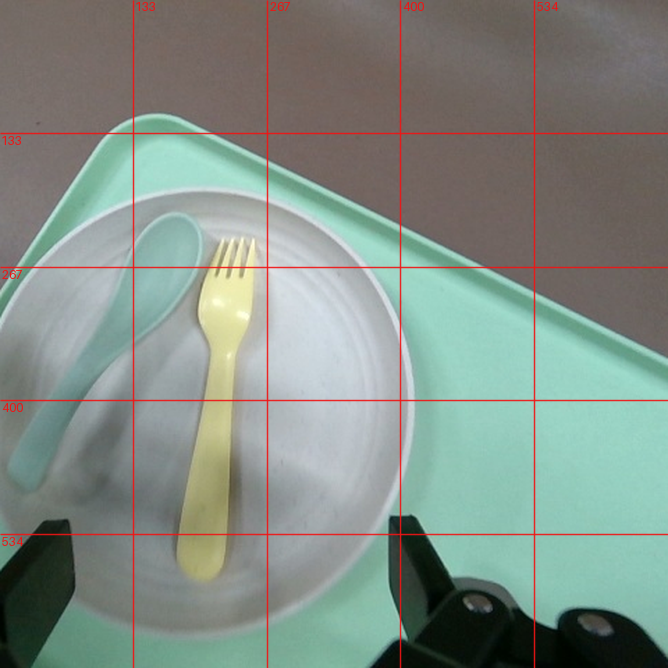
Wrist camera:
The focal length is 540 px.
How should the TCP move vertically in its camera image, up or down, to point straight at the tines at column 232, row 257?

up

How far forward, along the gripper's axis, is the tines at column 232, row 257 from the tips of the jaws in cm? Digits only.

10.7

